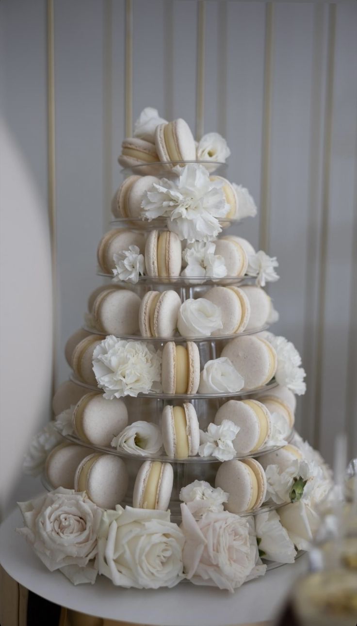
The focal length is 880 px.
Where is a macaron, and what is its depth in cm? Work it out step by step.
Location: (103, 479)
Edges: (84, 458), (121, 501)
Apparent span = √((121 - 84)² + (501 - 458)²) = 57 px
True span ≈ 4.9 cm
Depth = focal length × true span / apparent span = 880 × 4.9 / 57 = 75.6 cm
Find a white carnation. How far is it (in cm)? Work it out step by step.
Location: (188, 203)
Edges: (148, 190), (225, 215)
Apparent span = √((225 - 148)² + (215 - 190)²) = 81 px
True span ≈ 6.9 cm
Depth = focal length × true span / apparent span = 880 × 6.9 / 81 = 75.0 cm
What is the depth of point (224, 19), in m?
1.028
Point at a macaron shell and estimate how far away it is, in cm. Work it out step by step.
Location: (64, 464)
Edges: (52, 487), (75, 444)
Apparent span = √((75 - 52)² + (487 - 444)²) = 49 px
True span ≈ 4.4 cm
Depth = focal length × true span / apparent span = 880 × 4.4 / 49 = 79.0 cm
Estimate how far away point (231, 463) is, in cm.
74.3
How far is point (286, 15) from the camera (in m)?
1.036
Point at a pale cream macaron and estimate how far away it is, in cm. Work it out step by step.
Location: (99, 419)
Edges: (73, 425), (127, 412)
Apparent span = √((127 - 73)² + (425 - 412)²) = 56 px
True span ≈ 4.8 cm
Depth = focal length × true span / apparent span = 880 × 4.8 / 56 = 75.4 cm
